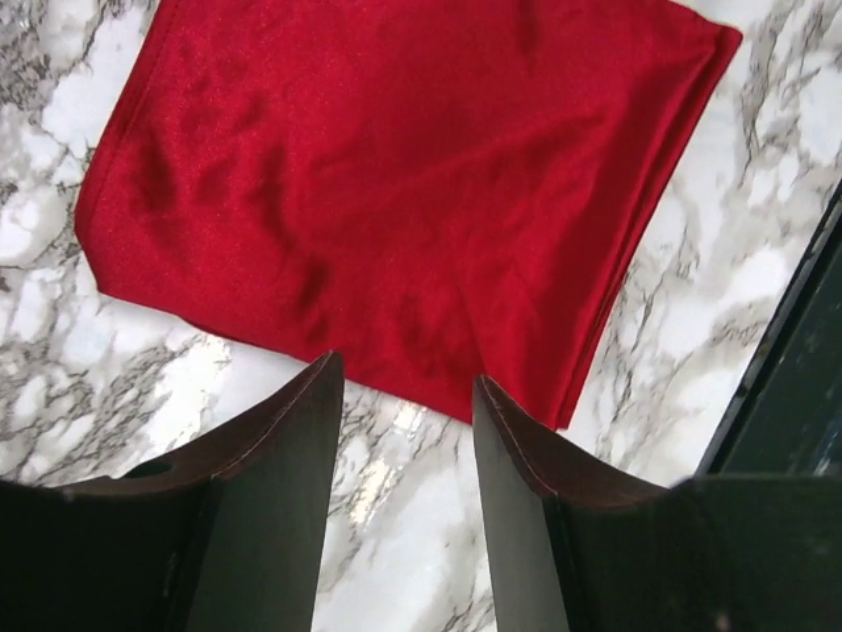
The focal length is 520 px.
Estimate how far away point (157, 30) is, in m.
0.219
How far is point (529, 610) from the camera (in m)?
0.071
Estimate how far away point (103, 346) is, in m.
0.229
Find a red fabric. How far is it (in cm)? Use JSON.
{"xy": [413, 187], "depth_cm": 24.7}
